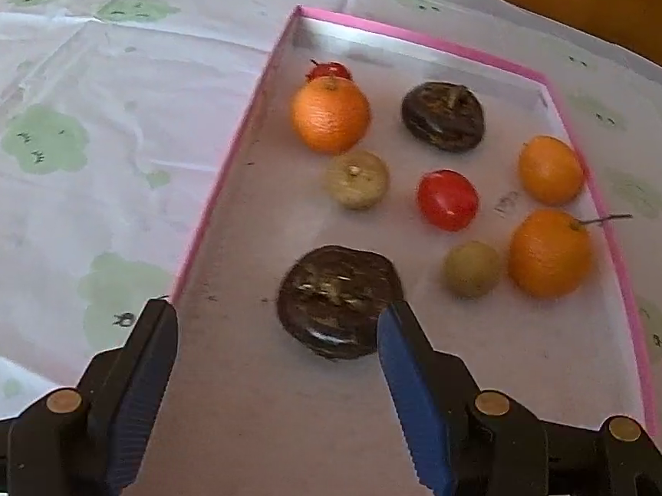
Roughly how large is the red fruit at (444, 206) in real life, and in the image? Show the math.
True span ≈ 2.6 cm
Edges: (438, 227), (456, 172)
Span in pixels = sqrt((456 - 438)^2 + (227 - 172)^2) = 58 px
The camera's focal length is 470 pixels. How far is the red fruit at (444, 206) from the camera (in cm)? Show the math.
Distance = focal length * true span / span in pixels = 470 * 2.6 / 58 = 21.1 cm
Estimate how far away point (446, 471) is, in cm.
6.1
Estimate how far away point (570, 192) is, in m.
0.22
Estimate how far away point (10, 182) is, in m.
0.21
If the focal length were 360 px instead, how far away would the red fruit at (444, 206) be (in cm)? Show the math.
Distance = focal length * true span / span in pixels = 360 * 2.6 / 58 = 16.1 cm
